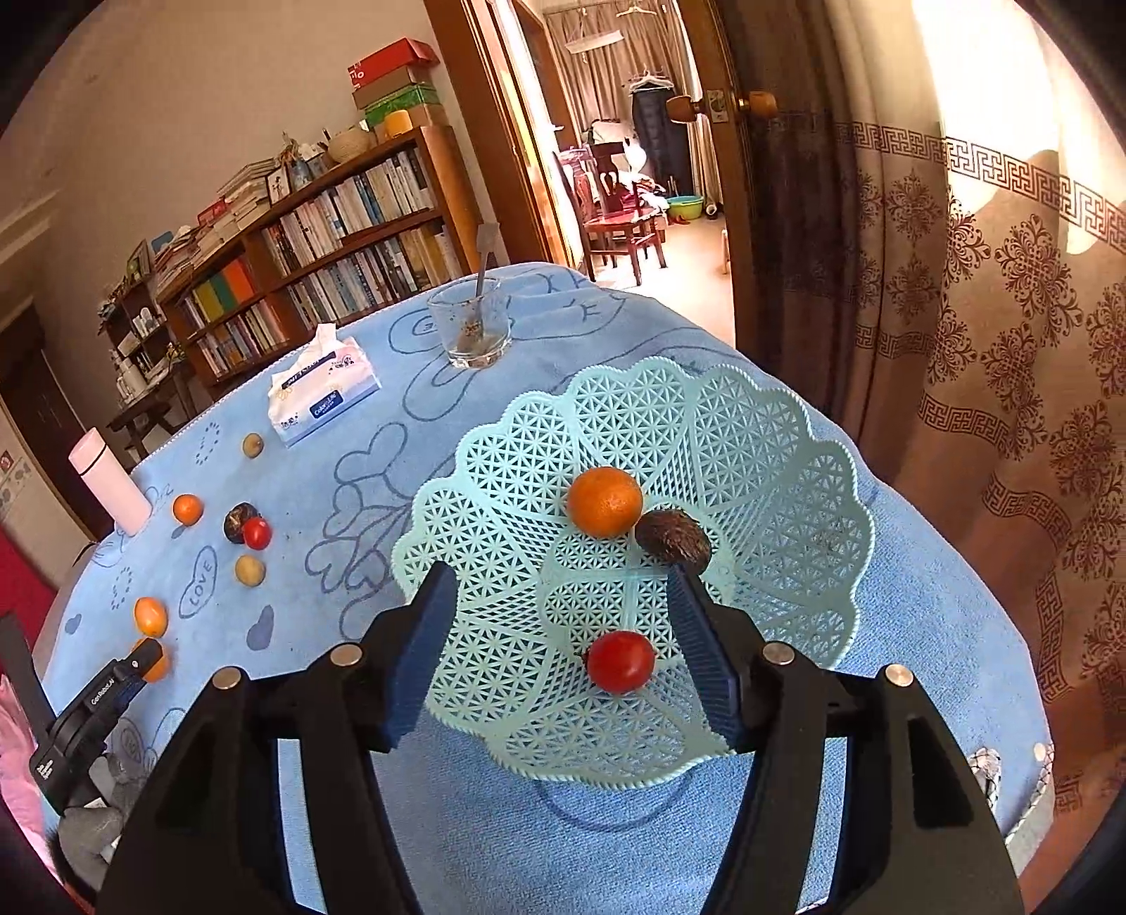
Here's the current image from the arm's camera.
1. Between the dark brown round fruit seen at [666, 535] and the tissue pack, which is at greater depth?
A: the tissue pack
B: the dark brown round fruit
A
2. What's the orange seen at [604, 497]'s width?
A: 0.4 in
B: 0.8 in
C: 2.7 in
D: 1.5 in
D
3. Judging by the image, how wide do you think the dark brown round fruit seen at [666, 535] is?
1.0 in
4. Report the depth value at the orange seen at [604, 497].
A: 1.8 in
B: 18.3 in
C: 8.5 in
D: 3.9 in
C
